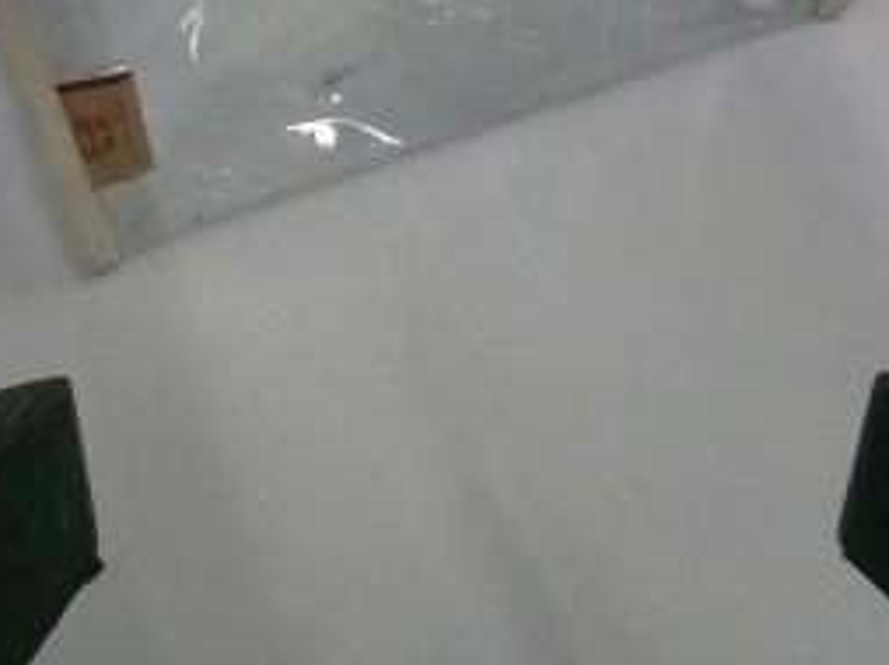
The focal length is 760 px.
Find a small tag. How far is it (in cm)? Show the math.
Location: (99, 99)
Edge pixels: (75, 137), (142, 118)
Size in pixels = √((142 - 75)² + (137 - 118)²) = 70 px
True size ≈ 1.6 cm
Depth = focal length · true size / size in pixels = 760 · 1.6 / 70 = 17.4 cm
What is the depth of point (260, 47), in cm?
23.9
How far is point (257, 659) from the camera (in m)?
0.184
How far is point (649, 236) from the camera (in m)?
0.220
